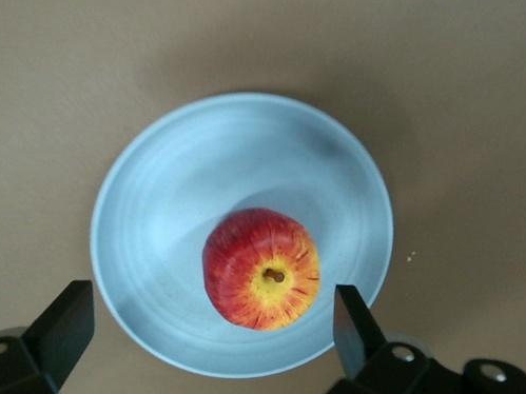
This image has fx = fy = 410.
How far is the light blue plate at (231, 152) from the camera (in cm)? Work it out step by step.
Physical span ≈ 19.9 cm
Edge pixels: (139, 343), (341, 125)
Span in pixels = √((341 - 139)² + (343 - 125)²) = 297 px
Depth = focal length · physical span / span in pixels = 410 · 19.9 / 297 = 27.5 cm
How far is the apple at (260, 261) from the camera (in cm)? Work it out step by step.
Physical span ≈ 7.1 cm
Edge pixels: (260, 208), (260, 330)
Span in pixels = 330 - 208 = 122 px
Depth = focal length · physical span / span in pixels = 410 · 7.1 / 122 = 23.9 cm
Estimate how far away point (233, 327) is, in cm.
29.9
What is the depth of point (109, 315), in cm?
29.9
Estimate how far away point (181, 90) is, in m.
0.271
